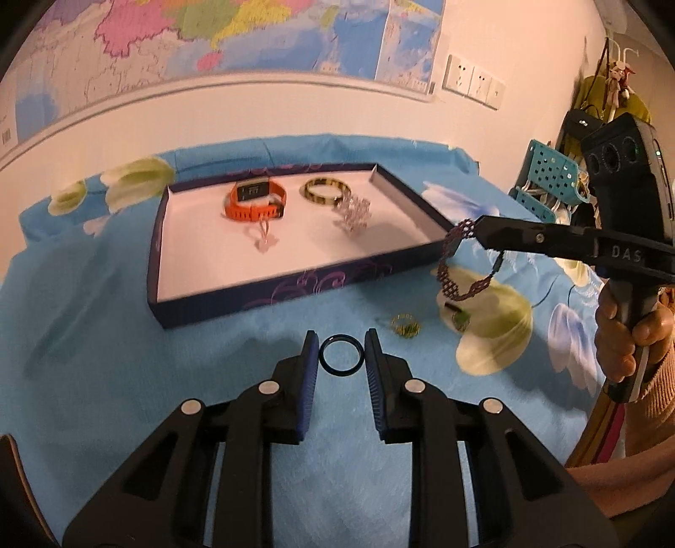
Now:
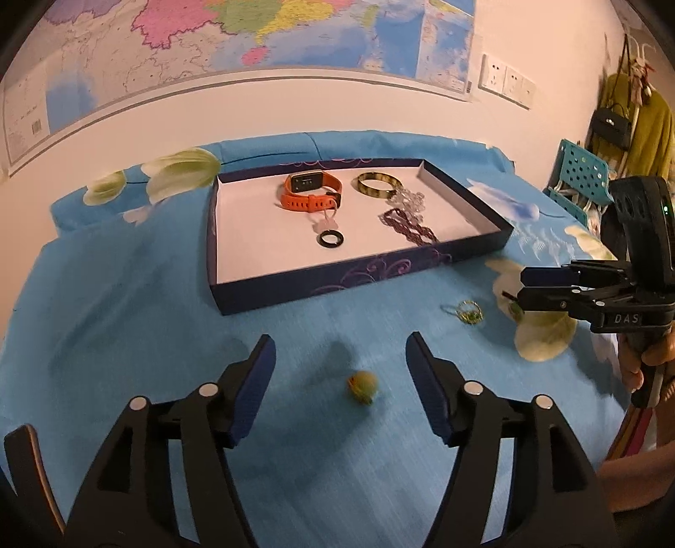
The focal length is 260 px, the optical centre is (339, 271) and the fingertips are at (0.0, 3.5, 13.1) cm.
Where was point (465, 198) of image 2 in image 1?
[415, 203]
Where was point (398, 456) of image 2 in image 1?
[323, 469]
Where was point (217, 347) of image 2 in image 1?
[158, 361]
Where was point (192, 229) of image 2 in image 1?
[143, 240]
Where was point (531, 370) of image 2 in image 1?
[473, 384]
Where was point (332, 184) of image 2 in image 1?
[279, 192]
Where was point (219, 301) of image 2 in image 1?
[159, 316]
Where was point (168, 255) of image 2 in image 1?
[120, 267]
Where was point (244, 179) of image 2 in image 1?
[193, 188]
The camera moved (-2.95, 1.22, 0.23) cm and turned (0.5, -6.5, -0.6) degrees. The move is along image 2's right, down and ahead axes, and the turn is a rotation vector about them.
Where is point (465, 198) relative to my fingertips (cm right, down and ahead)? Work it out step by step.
Same point in image 1: (415, 203)
Lens distortion: too large to triangulate
Depth ≈ 30.0 cm
Right of the camera ≈ 16.2 cm
Down from the camera ≈ -9.5 cm
Offset = (right, down, depth) - fingertips = (16.2, -9.5, 30.0) - (0.0, 3.5, 13.1) = (16.2, -13.0, 16.9) cm
Would closing now pinch that exact spot? no
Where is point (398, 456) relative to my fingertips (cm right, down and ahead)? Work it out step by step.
Same point in image 1: (323, 469)
Lens distortion: too large to triangulate
Depth ≈ 11.3 cm
Right of the camera ≈ 3.2 cm
Down from the camera ≈ 10.1 cm
Offset = (right, down, depth) - fingertips = (3.2, 10.1, 11.3) - (0.0, 3.5, 13.1) = (3.2, 6.6, -1.8) cm
Would closing now pinch that exact spot? no
